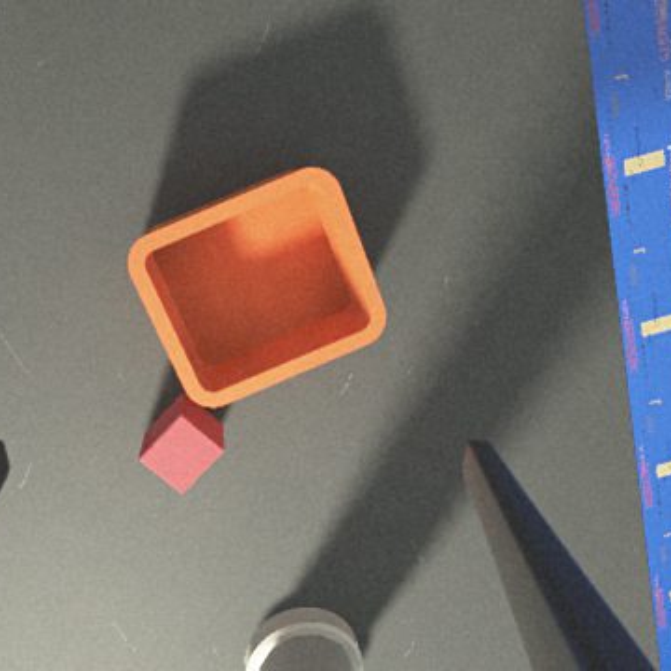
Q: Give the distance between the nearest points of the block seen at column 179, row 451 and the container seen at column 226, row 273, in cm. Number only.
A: 1.8
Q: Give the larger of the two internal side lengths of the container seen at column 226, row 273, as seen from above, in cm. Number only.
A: 10.9
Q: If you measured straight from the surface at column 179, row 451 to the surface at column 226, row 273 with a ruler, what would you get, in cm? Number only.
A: 11.9
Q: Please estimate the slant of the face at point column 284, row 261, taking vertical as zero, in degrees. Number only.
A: 90
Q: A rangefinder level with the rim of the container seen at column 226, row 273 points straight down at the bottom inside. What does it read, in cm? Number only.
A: 5.6
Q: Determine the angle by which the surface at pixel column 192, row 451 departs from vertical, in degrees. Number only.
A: 90
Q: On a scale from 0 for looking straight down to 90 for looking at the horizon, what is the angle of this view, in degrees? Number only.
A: 18
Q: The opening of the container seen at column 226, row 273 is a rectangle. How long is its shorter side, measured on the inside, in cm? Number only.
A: 9.0
